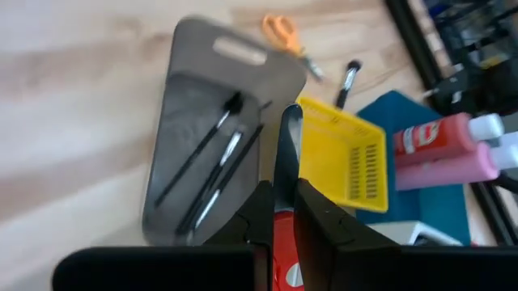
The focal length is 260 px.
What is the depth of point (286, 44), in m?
0.384
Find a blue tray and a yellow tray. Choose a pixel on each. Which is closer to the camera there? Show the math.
Blue tray: pixel (432, 205), depth ≈ 45.2 cm
Yellow tray: pixel (344, 152), depth ≈ 39.2 cm
Depths: 39.2 < 45.2
Closer to the camera: yellow tray
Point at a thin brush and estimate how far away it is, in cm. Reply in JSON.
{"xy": [232, 106], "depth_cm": 31.2}
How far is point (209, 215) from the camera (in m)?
0.269
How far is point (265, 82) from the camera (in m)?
0.303
